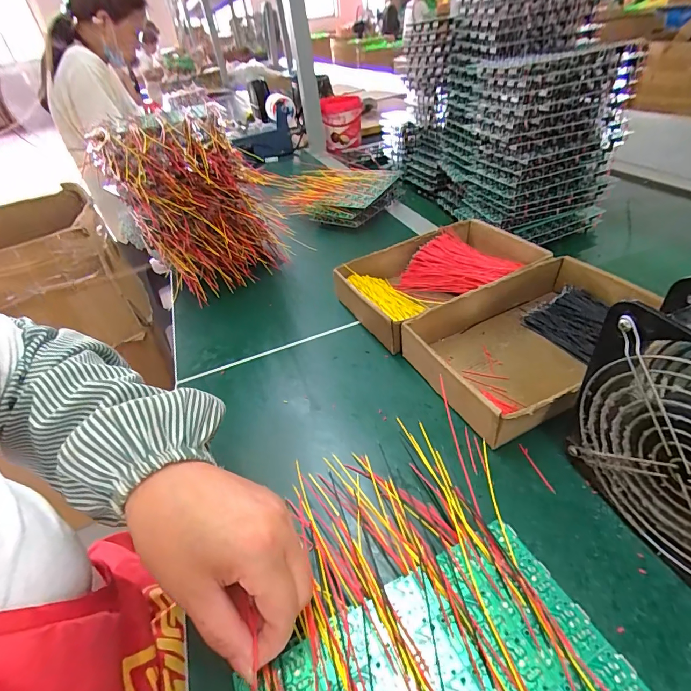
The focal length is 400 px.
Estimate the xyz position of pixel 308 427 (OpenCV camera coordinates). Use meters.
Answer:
(-0.036, 0.079, 0.382)

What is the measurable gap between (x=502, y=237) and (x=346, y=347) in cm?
26.9

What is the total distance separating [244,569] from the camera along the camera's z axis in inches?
7.75

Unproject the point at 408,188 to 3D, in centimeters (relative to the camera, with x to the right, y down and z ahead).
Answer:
(13.6, -34.0, 85.3)

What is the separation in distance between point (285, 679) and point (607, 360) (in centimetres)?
26.1

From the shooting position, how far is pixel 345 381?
42.0 centimetres

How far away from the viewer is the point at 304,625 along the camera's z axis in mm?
228

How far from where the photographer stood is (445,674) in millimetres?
205

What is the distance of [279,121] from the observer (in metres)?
1.14

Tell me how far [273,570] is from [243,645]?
0.04m

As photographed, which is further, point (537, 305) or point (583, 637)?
point (537, 305)

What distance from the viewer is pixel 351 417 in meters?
0.38

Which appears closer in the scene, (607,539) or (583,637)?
(583,637)

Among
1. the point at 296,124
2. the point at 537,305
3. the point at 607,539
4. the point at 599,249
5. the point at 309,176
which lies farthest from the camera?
the point at 296,124

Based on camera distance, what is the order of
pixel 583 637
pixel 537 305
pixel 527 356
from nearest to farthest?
pixel 583 637, pixel 527 356, pixel 537 305

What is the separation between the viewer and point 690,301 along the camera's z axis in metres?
0.24

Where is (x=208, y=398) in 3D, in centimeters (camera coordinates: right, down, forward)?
(-9.4, 3.7, 27.0)

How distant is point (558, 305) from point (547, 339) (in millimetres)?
48

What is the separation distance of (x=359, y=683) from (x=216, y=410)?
0.17 meters

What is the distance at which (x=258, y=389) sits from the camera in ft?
1.39

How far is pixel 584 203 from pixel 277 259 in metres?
0.48

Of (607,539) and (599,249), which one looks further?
(599,249)

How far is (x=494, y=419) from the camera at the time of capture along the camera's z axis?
12.15 inches
